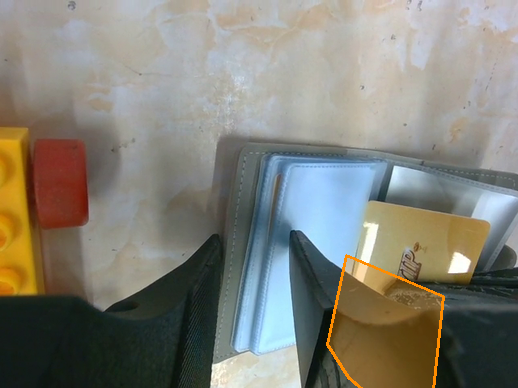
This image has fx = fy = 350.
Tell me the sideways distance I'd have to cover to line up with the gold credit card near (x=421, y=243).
right 8 centimeters

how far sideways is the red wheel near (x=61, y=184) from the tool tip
left 5 centimeters

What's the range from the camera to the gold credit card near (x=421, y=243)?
16 centimeters

